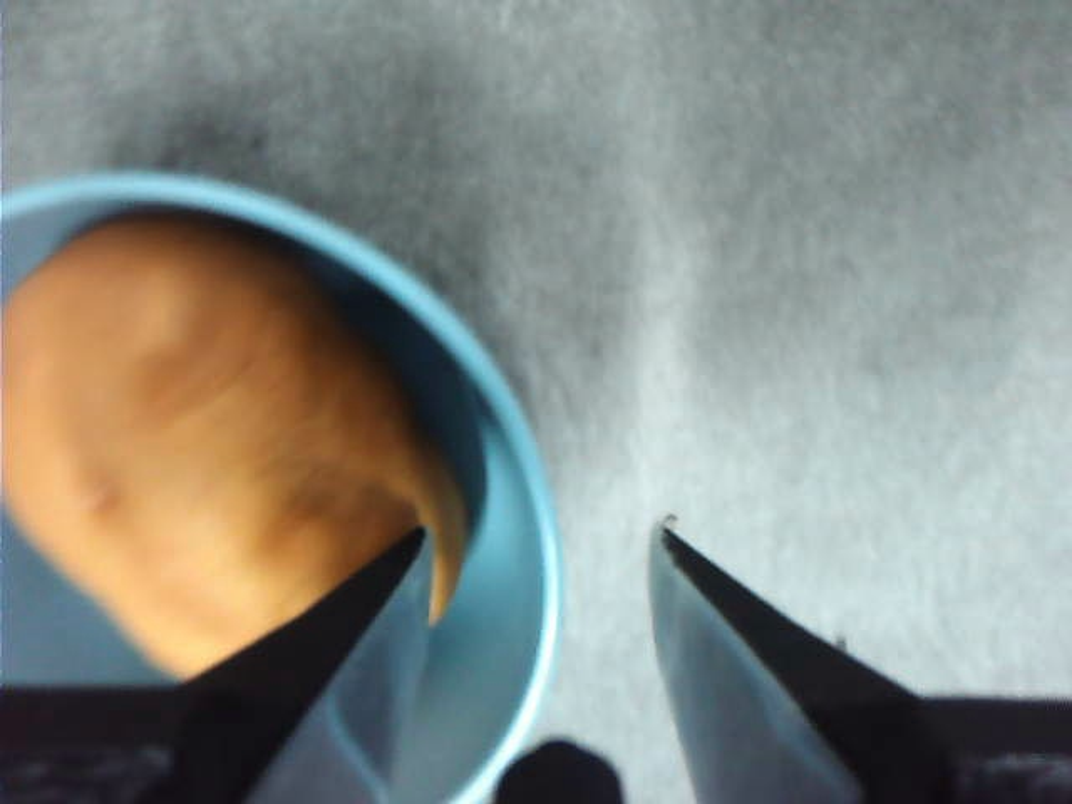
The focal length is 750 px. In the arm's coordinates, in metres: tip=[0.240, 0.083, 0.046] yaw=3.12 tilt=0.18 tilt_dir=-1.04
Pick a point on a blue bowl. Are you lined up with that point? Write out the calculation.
Blue bowl: pixel (496, 637)
Going straight down, the gripper lands at: (548, 545)
Offset right in the image ≈ -0.011 m
Offset up in the image ≈ -0.023 m
Image right, in the arm's axes = (cos(yaw), sin(yaw)) = (cos(3.12), sin(3.12)) = (-1.000, 0.022)
Image up, in the arm's axes = (-sin(yaw), cos(yaw)) = (-0.022, -1.000)
Move = offset right × image right + offset up × image up = -0.011 × (-1.000, 0.022) + (-0.023) × (-0.022, -1.000) = (0.012, 0.023) m
New position = tip + move = (0.240, 0.083) + (0.012, 0.023) = (0.252, 0.106) m
Distance to move = √(0.012² + 0.023²) = 0.026 m
Lined up (within 0.02 m)? 0.026 ≥ 0.02, so no
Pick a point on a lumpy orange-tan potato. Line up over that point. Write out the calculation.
Lumpy orange-tan potato: pixel (213, 453)
Going straight down, the gripper lands at: (548, 545)
Offset right in the image ≈ -0.048 m
Offset up in the image ≈ 0.021 m
Image right, in the arm's axes = (cos(yaw), sin(yaw)) = (cos(3.12), sin(3.12)) = (-1.000, 0.022)
Image up, in the arm's axes = (-sin(yaw), cos(yaw)) = (-0.022, -1.000)
Move = offset right × image right + offset up × image up = -0.048 × (-1.000, 0.022) + 0.021 × (-0.022, -1.000) = (0.048, -0.022) m
New position = tip + move = (0.240, 0.083) + (0.048, -0.022) = (0.288, 0.061) m
Distance to move = √(0.048² + (-0.022)²) = 0.053 m
Lined up already (within 0.02 m)? 0.053 ≥ 0.02, so no
